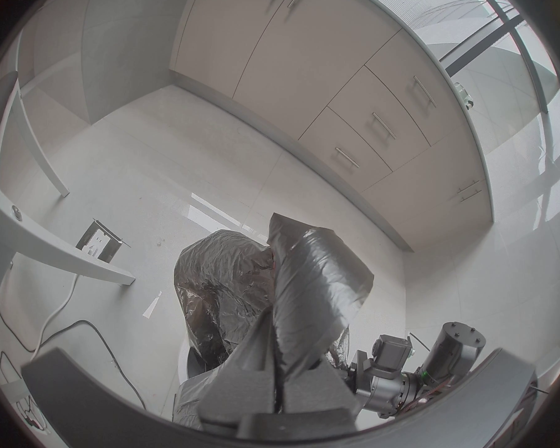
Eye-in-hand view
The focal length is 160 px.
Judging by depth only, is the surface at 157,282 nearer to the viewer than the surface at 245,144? yes
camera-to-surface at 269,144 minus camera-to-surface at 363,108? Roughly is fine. The surface at 269,144 is 27 centimetres farther back.
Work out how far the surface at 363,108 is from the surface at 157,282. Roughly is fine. The distance is about 91 centimetres.
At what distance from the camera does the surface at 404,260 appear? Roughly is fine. Depth: 112 centimetres.
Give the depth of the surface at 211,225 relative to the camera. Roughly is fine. About 48 centimetres from the camera.
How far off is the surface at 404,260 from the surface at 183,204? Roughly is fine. roughly 155 centimetres
